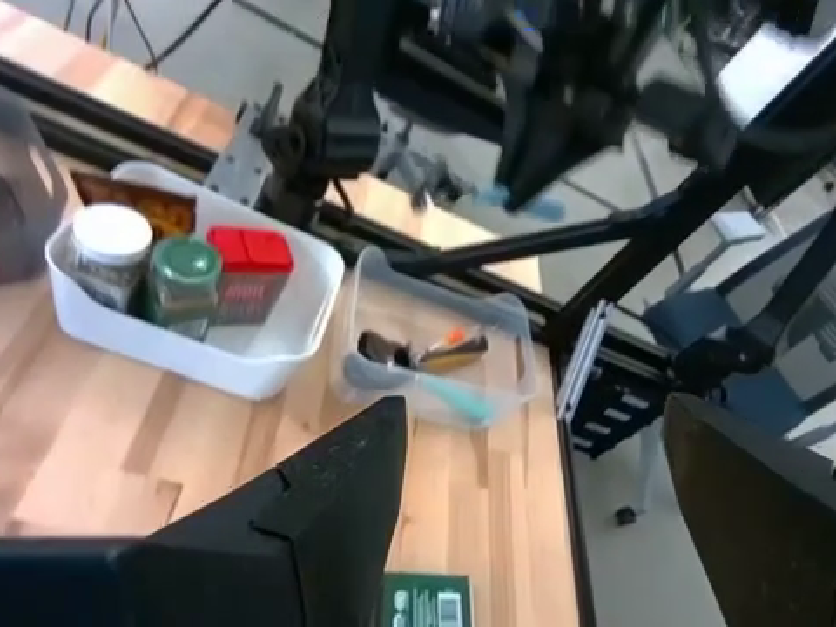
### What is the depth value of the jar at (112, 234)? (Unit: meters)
0.377

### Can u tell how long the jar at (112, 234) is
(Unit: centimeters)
6.7

